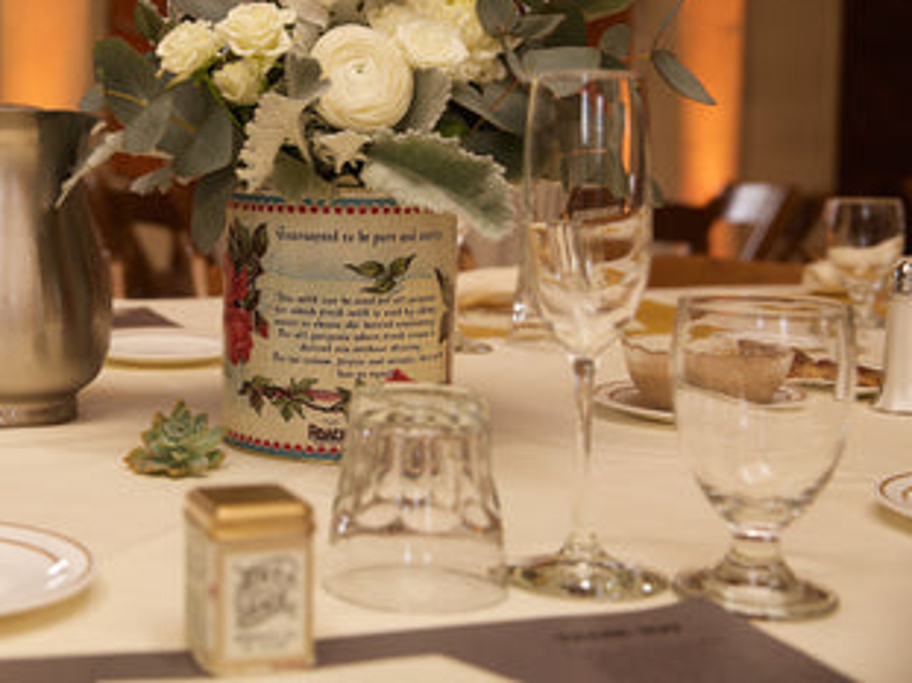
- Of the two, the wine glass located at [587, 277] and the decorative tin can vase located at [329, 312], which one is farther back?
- the decorative tin can vase
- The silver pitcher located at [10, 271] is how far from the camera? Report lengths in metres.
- 1.304 metres
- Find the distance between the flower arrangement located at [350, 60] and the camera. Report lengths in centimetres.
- 123.6 centimetres
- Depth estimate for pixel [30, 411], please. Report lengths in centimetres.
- 135.0 centimetres
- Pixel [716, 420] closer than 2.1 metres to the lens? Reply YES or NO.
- YES
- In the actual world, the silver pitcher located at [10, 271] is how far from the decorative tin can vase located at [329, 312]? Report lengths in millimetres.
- 187 millimetres
